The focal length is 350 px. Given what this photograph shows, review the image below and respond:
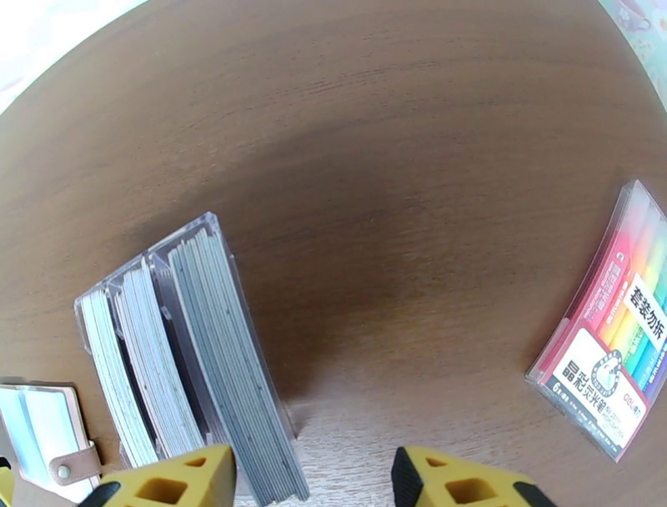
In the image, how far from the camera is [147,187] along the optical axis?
0.191m

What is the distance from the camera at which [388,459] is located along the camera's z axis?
16.4 centimetres

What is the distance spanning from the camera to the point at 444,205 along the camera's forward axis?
0.167 metres

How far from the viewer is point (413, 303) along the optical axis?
0.167 m

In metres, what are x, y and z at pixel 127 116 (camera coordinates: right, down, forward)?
(-0.142, -0.114, 0.198)

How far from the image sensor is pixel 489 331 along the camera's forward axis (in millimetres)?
161

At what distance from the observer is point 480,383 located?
0.525ft

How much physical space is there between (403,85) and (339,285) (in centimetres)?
11.8

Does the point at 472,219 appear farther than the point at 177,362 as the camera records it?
Yes

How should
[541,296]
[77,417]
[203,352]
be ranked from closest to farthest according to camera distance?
[203,352] → [541,296] → [77,417]

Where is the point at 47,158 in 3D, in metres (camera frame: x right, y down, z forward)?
(-0.242, -0.102, 0.211)

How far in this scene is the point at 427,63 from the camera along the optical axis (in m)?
0.172

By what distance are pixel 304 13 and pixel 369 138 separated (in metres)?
0.112

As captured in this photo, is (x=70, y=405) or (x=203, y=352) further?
(x=70, y=405)

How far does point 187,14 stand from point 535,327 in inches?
12.80

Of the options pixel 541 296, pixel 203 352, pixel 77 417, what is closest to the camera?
pixel 203 352

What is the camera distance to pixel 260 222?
0.588ft

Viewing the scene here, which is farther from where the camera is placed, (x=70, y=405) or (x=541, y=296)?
(x=70, y=405)

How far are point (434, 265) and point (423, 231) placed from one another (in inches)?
0.69

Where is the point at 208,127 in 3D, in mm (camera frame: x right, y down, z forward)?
(-72, -89, 187)

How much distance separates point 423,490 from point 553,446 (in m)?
0.146

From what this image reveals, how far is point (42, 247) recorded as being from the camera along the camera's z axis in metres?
0.205

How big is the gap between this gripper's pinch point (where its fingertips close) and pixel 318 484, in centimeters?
10.2

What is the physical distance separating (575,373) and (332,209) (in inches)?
5.97

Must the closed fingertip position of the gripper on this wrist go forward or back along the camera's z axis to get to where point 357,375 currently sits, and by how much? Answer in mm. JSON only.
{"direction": "forward", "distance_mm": 79}

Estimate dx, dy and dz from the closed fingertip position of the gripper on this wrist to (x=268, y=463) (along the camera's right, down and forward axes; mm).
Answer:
(-21, 10, 9)

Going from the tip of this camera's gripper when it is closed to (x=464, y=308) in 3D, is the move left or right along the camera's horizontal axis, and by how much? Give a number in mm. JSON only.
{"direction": "right", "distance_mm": 64}
